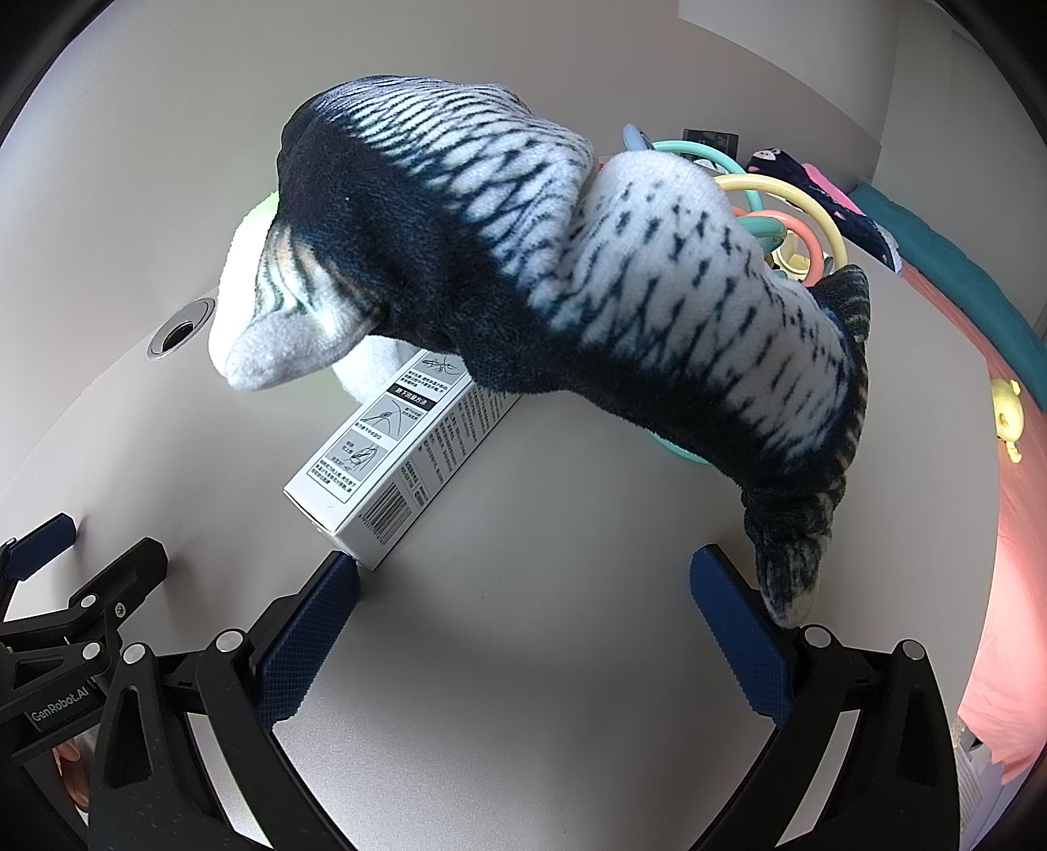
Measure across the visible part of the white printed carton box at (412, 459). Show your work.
Real size ~ 4.2 cm
Edge pixels: (356, 412), (444, 486)
Size in the image = sqrt((444 - 356)**2 + (486 - 412)**2) = 115 px
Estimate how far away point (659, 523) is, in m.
0.137
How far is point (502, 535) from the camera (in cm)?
13.7
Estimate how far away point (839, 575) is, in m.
0.118
